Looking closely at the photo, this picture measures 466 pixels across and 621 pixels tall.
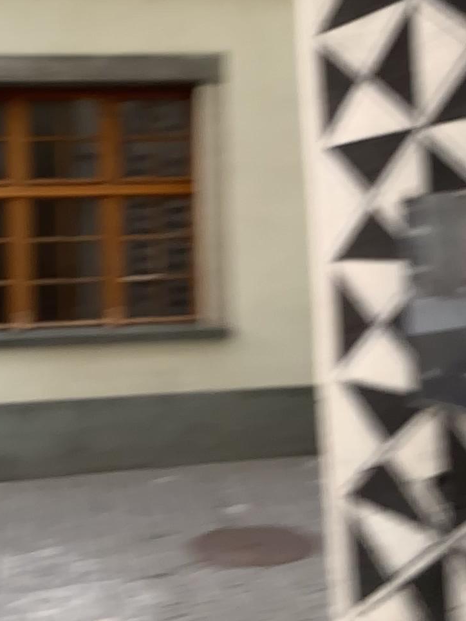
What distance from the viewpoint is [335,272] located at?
2307mm

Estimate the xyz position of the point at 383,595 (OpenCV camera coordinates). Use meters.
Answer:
(0.31, 0.59, 2.26)

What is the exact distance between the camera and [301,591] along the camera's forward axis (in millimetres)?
5031

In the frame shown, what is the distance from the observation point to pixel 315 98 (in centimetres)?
233

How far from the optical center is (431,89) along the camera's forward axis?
1.96 meters

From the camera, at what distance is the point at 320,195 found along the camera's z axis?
7.92 ft

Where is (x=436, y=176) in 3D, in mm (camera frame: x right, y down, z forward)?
(385, -255, 1964)

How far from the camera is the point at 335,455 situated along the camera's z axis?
2.34 m

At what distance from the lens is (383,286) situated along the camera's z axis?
2.15m

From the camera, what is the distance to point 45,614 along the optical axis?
16.1ft

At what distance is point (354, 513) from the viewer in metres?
2.30
